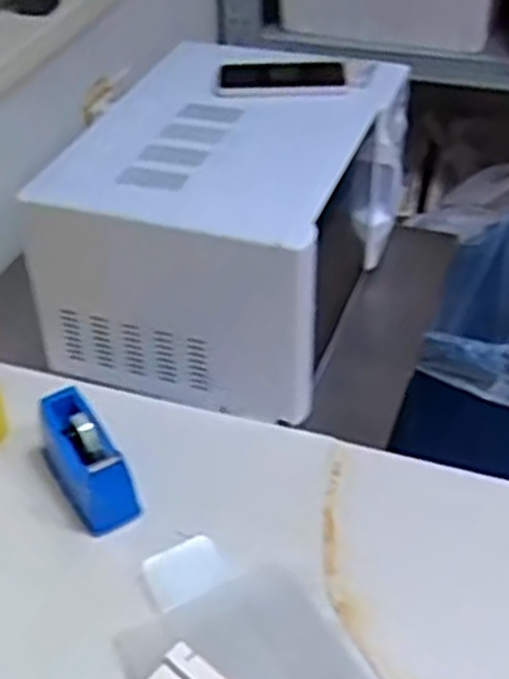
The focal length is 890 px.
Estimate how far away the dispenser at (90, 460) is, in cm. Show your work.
Endpoints: (49, 393), (121, 526)
Actual size ≈ 15.6 cm
Apparent size = √((121 − 49)² + (526 − 393)²) = 151 px
Distance = focal length × actual size ÷ apparent size = 890 × 15.6 ÷ 151 = 91.9 cm
